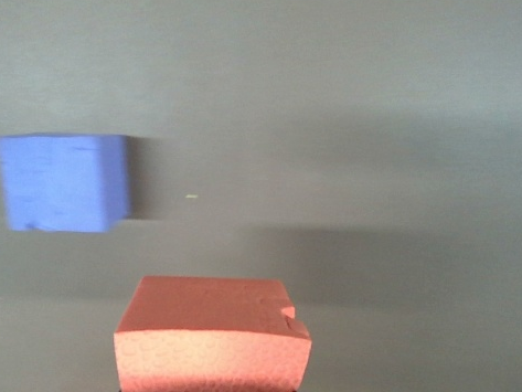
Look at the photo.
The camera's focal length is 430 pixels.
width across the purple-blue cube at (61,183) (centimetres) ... 8
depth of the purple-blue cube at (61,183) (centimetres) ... 26
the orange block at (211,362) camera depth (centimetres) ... 13
